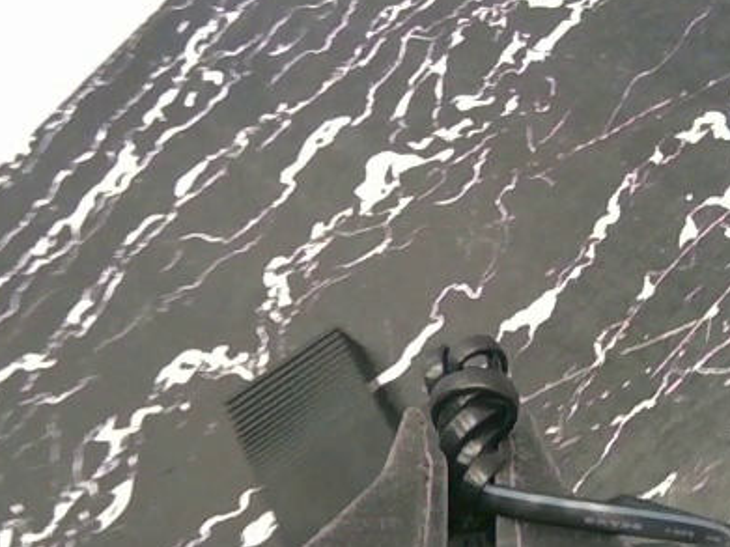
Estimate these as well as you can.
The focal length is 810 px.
(1) please estimate depth for pixel (402, 476)
Solution: 11 cm.
(2) How far does pixel (282, 450) lie from the point of view of this shot?
Solution: 37 cm.
(3) Need depth of pixel (168, 353) from the camera.
Solution: 46 cm.
(4) Looking at this photo, is pixel (682, 282) or pixel (34, 523) farther from where the picture was taken?
Solution: Pixel (34, 523).
(5) How far away from the viewer does pixel (583, 295) sit?
Solution: 37 cm.
(6) So how far is pixel (210, 506) from pixel (583, 295)?
Solution: 21 cm.
(7) What's the range from the camera to pixel (210, 506)?
Solution: 40 cm.
